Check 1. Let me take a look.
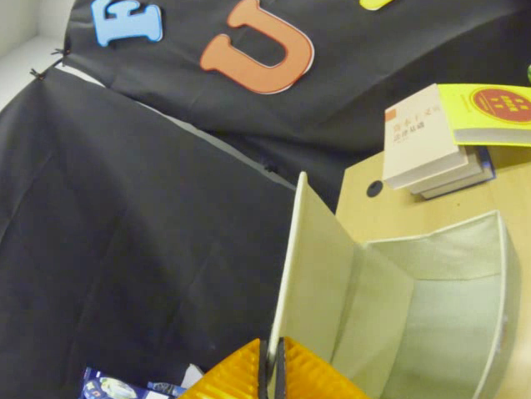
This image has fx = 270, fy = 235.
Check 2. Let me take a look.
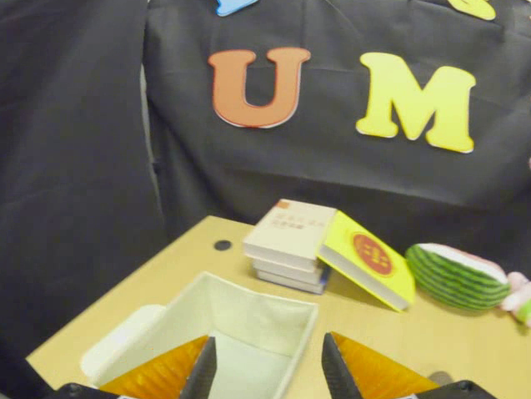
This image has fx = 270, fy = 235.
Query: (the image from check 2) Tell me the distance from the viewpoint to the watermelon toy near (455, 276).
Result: 48.6 cm
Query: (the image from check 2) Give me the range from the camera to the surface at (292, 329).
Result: 35.8 cm
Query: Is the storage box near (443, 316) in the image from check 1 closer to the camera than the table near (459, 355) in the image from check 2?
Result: yes
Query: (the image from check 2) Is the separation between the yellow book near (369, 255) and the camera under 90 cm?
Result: yes
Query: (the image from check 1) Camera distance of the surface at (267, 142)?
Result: 99.4 cm
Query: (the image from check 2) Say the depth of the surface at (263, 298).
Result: 35.5 cm
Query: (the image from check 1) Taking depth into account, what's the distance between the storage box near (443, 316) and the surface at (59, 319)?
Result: 115.5 cm
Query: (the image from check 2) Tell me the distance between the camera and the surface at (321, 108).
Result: 78.0 cm
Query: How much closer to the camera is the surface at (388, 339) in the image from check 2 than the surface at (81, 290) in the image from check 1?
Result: 34.5 cm
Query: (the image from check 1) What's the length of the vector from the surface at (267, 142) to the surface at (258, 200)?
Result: 24.8 cm
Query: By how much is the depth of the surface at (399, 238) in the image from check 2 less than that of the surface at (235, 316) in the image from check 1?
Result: 14.7 cm
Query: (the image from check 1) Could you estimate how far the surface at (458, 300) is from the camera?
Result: 31.5 cm
